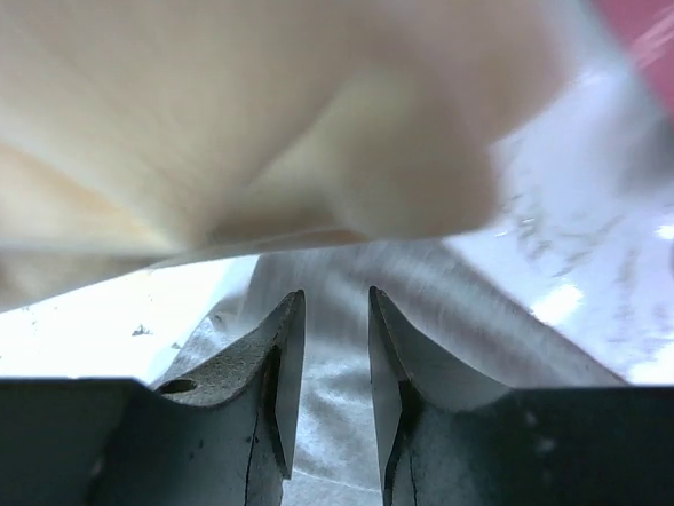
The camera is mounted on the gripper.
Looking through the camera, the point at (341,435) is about 20 cm away.
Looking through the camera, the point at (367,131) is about 14 cm away.
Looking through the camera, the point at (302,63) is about 14 cm away.
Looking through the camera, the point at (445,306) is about 17 cm away.
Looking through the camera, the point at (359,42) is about 13 cm away.
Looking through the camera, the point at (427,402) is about 6 cm away.
